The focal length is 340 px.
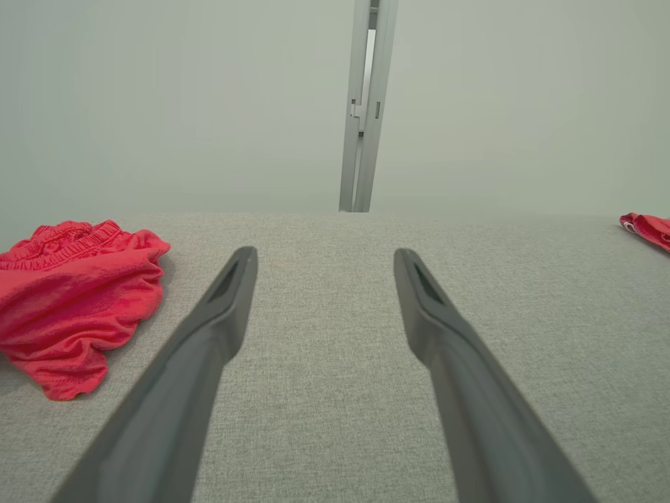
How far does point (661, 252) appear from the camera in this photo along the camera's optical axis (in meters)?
0.486

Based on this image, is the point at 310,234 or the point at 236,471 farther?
the point at 310,234

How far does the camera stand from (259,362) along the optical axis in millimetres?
256

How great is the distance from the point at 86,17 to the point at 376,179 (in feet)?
2.215

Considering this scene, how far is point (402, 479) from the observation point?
0.667 feet

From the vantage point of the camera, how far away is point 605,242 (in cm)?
49.9

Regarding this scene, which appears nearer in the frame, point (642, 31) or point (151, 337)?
point (151, 337)

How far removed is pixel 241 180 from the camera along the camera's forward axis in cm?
78.5

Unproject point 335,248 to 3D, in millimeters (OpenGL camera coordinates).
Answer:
(1, 4, -406)

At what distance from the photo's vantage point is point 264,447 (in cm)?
20.9

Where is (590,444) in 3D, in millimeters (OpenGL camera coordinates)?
(169, -128, -230)

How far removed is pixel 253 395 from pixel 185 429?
0.626ft

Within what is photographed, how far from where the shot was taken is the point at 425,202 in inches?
34.43

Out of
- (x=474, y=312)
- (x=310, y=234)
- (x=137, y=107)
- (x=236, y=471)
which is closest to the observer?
(x=236, y=471)

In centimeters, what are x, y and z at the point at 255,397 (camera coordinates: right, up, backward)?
(-5.5, -10.0, -23.4)

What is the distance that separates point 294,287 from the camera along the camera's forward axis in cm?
33.3

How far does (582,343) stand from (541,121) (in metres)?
0.692

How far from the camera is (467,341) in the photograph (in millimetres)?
76

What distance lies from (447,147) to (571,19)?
35.5 centimetres

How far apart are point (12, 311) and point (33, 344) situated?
30 millimetres

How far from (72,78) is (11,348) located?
65.5 centimetres

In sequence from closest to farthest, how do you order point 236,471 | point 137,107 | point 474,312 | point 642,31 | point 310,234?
point 236,471
point 474,312
point 310,234
point 137,107
point 642,31

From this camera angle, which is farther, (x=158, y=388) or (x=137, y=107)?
(x=137, y=107)
